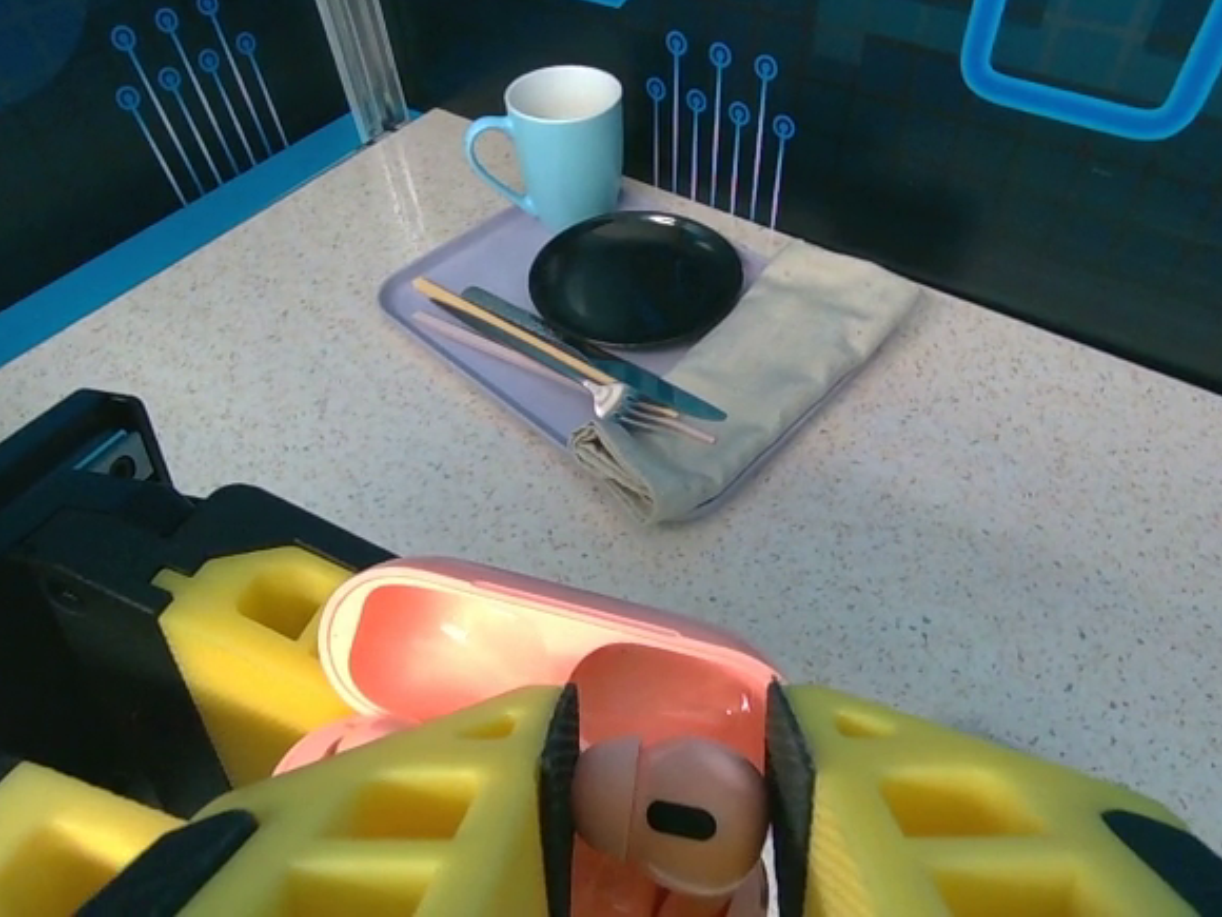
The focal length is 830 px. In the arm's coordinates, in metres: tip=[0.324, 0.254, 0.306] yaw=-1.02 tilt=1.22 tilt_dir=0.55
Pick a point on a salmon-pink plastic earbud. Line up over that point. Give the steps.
Salmon-pink plastic earbud: pixel (677, 806)
Going straight down, the gripper lands at: (670, 728)
Error right in the picture ~ 0.001 m
Error up in the picture ~ -0.010 m
Picture right, in the arm's axes = (cos(yaw), sin(yaw)) = (cos(-1.02), sin(-1.02)) = (0.523, -0.852)
Picture up, in the arm's axes = (-sin(yaw), cos(yaw)) = (0.852, 0.523)
Move = error right * picture right + error up * picture up = 0.001 * (0.523, -0.852) + (-0.010) * (0.852, 0.523) = (-0.008, -0.006) m
Target = tip + move = (0.324, 0.254) + (-0.008, -0.006) = (0.316, 0.248) m
Length of the move = sqrt((-0.008)**2 + (-0.006)**2) = 0.010 m
Already lined up (within 0.02 m)? 0.010 < 0.02, so yes
